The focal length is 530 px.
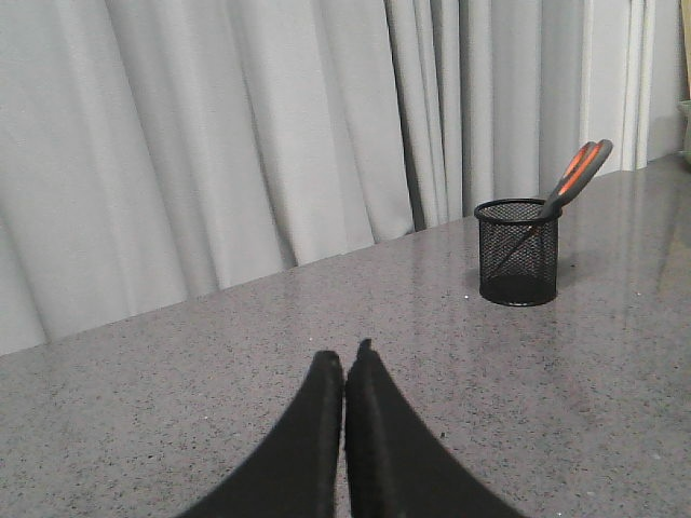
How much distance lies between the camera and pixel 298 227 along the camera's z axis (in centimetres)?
72.7

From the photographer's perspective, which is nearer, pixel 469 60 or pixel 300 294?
pixel 300 294

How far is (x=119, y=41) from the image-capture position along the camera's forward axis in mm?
576

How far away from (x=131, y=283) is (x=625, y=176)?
903mm

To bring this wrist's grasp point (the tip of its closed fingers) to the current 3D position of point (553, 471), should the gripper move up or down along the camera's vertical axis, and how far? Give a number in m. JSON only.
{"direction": "down", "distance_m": 0.117}

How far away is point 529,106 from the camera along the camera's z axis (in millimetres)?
918

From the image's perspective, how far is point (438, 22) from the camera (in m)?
0.782

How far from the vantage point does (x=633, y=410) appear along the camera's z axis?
393 millimetres

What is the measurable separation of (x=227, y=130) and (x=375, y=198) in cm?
26.9

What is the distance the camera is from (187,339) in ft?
1.839

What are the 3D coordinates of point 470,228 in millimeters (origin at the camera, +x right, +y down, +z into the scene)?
(192, -15, 825)

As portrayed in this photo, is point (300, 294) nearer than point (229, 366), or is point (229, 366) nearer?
point (229, 366)

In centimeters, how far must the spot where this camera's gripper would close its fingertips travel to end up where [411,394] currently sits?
33.8

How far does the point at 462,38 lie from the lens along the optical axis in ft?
2.706

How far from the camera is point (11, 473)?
0.390m

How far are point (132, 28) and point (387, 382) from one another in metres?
0.596

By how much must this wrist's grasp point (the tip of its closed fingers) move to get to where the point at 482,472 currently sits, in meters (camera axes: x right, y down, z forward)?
(0.089, 0.120, 0.233)

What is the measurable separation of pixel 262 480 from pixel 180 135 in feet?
1.969

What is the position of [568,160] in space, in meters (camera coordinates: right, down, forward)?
(0.420, -0.146, 1.013)

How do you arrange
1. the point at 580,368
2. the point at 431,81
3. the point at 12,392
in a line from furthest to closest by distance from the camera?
the point at 431,81 → the point at 12,392 → the point at 580,368

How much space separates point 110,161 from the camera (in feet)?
1.834

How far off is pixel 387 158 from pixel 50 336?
501 mm

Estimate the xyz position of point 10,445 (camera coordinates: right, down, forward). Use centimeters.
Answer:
(-26.4, 16.3, 42.1)

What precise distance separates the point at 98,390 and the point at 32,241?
19.7 centimetres

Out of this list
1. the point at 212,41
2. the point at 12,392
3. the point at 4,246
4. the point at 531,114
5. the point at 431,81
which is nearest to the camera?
the point at 12,392

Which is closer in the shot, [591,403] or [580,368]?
[591,403]

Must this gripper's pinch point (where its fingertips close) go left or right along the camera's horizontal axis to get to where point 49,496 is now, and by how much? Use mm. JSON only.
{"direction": "left", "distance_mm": 201}
